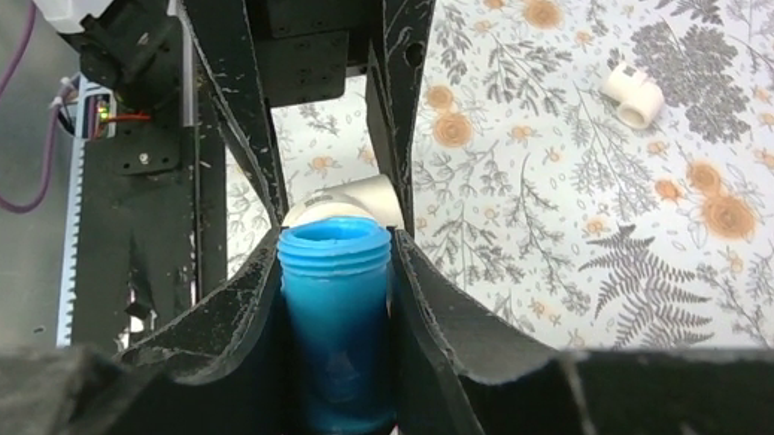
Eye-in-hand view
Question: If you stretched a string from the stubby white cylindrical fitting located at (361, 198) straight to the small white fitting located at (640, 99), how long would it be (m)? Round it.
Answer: Close to 0.44 m.

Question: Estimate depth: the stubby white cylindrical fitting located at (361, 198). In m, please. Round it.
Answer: The stubby white cylindrical fitting located at (361, 198) sits about 0.23 m away.

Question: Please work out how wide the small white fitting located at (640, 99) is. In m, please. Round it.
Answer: 0.06 m, roughly.

